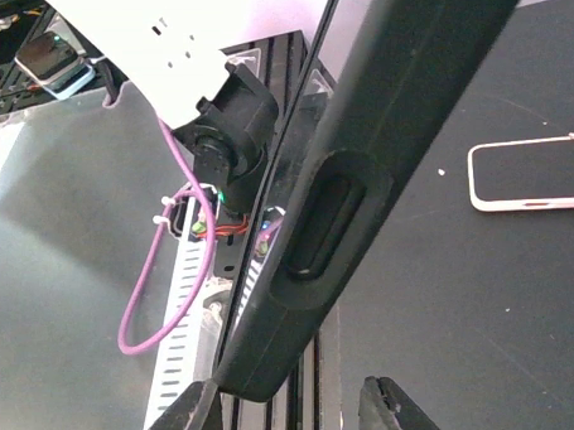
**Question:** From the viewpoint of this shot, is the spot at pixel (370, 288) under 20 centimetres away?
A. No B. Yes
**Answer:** A. No

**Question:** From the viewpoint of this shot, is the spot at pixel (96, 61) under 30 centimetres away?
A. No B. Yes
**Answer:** A. No

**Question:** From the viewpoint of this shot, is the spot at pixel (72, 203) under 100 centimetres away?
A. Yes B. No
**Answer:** A. Yes

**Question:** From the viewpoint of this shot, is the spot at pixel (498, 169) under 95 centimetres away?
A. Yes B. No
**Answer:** A. Yes

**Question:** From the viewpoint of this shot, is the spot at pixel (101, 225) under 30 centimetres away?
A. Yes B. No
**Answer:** B. No

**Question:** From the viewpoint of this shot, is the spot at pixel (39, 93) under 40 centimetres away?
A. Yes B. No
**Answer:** B. No

